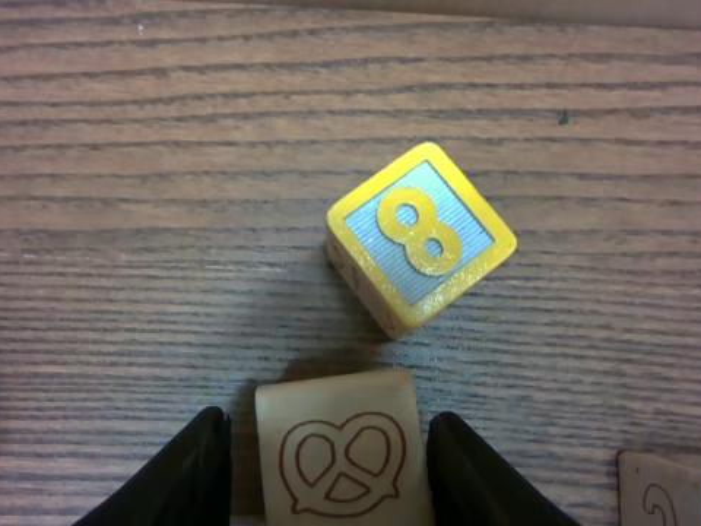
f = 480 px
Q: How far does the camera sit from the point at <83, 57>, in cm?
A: It's 13.7 cm away.
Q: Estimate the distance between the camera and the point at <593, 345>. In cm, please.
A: I'd say 12.2 cm.
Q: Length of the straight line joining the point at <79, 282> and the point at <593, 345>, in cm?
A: The distance is about 13.4 cm.
